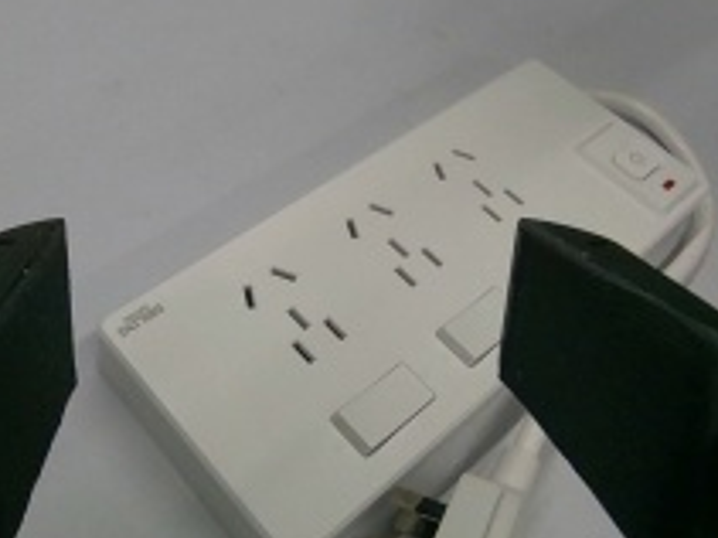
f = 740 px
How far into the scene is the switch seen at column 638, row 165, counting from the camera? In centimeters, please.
From the lens, the switch seen at column 638, row 165 is about 29.2 centimeters away.
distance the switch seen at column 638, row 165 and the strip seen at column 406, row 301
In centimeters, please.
The straight-line distance between the switch seen at column 638, row 165 and the strip seen at column 406, row 301 is 11.6 centimeters.
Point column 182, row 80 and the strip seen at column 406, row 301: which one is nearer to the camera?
Out of point column 182, row 80 and the strip seen at column 406, row 301, closest to the camera is the strip seen at column 406, row 301.
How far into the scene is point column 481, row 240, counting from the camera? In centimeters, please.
The camera sees point column 481, row 240 at a depth of 25.6 centimeters.
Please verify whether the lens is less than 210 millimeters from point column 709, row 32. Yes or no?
no
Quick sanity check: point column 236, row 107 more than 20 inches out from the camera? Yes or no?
no
